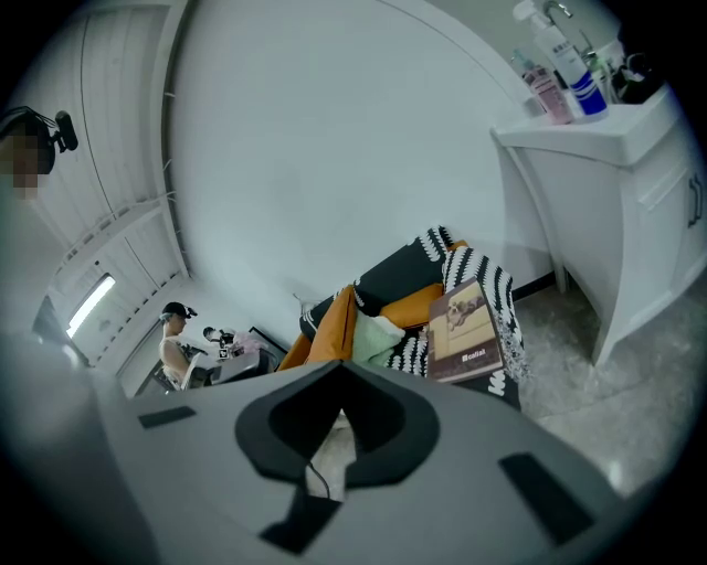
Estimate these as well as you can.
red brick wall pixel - no red brick wall in view
